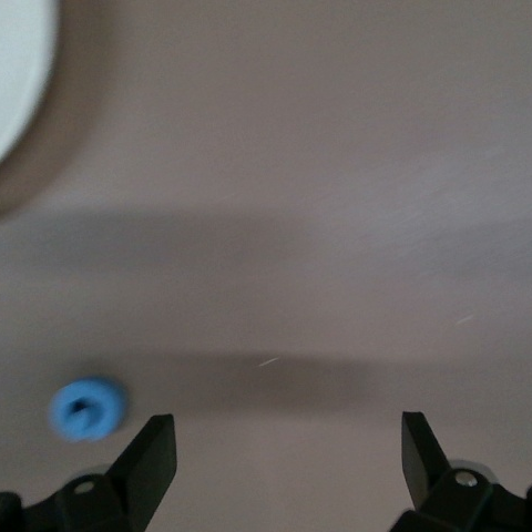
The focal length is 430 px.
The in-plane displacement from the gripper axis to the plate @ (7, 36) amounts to 0.131 m to the left and 0.162 m up.
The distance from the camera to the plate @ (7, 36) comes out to 0.196 m.
